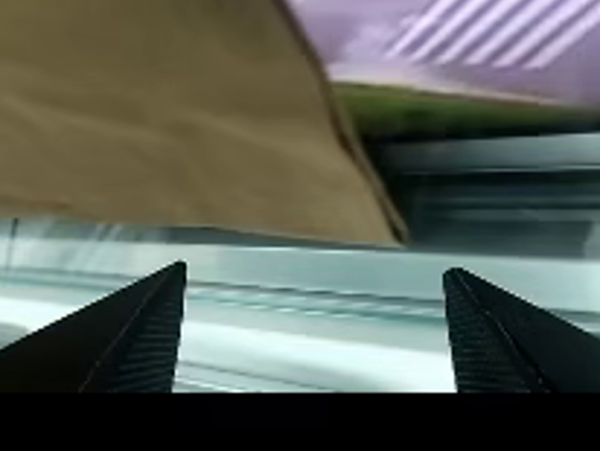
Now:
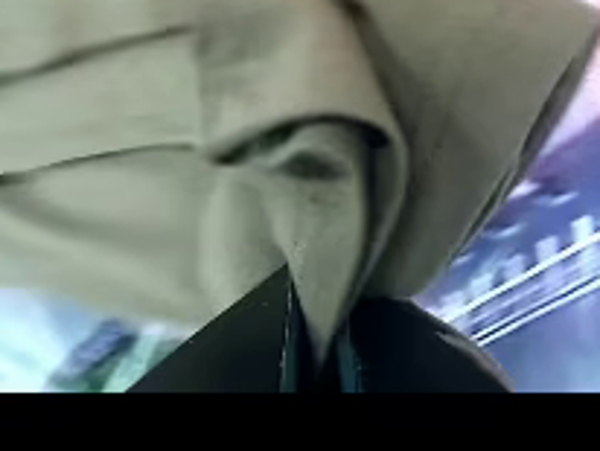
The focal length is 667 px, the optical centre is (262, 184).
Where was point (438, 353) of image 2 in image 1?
on the gripper
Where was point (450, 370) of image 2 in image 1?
on the gripper
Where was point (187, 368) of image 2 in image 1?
on the gripper
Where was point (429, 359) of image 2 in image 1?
on the gripper
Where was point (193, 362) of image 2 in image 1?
on the gripper
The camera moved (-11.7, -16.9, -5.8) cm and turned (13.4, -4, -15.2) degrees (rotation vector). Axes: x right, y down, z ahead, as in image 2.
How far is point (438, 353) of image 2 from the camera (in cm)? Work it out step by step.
Same point in image 1: it moves with the camera, so can't triangulate
Estimated depth: about 11.3 cm
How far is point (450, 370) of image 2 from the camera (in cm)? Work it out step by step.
Same point in image 1: it moves with the camera, so can't triangulate
Estimated depth: about 10.6 cm
